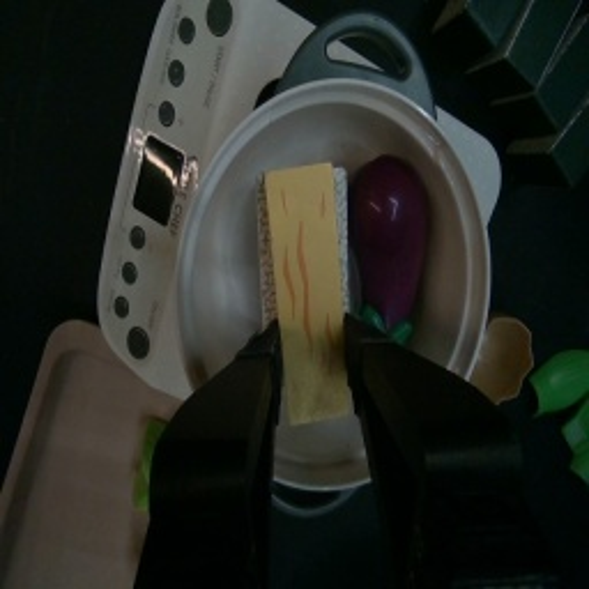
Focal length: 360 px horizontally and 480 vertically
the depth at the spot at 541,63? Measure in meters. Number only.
0.170
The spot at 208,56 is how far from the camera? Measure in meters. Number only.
0.173
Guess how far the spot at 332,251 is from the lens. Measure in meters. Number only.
0.134
